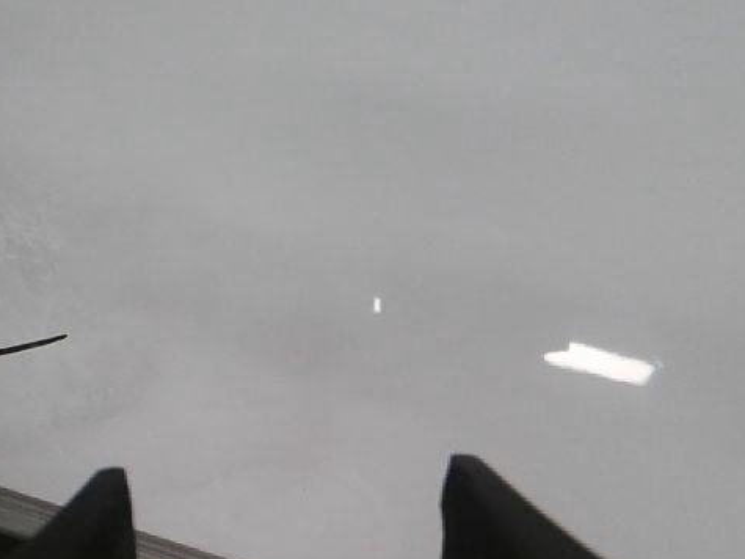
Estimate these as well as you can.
L/R of the whiteboard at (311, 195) w.r.t. gripper: right
depth reading for the whiteboard: 32 cm
